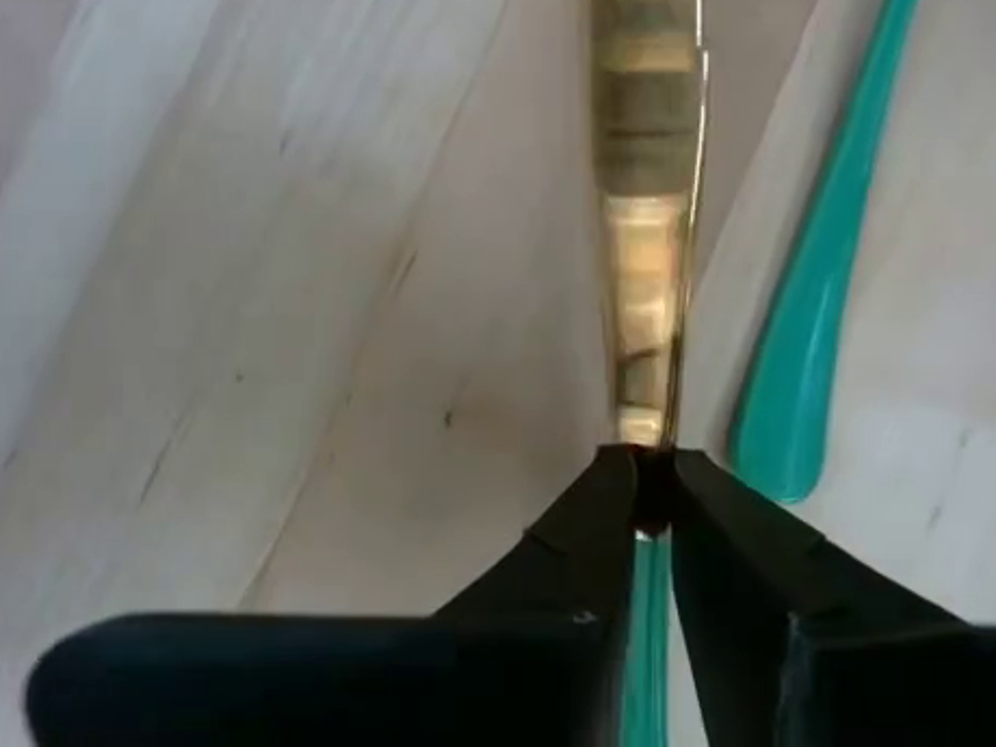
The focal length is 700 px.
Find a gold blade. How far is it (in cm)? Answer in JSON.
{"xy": [650, 53], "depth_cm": 10.7}
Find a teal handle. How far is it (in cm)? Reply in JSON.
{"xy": [784, 401], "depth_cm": 12.6}
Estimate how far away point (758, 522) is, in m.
0.077
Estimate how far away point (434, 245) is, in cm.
10.3
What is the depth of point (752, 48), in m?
0.117
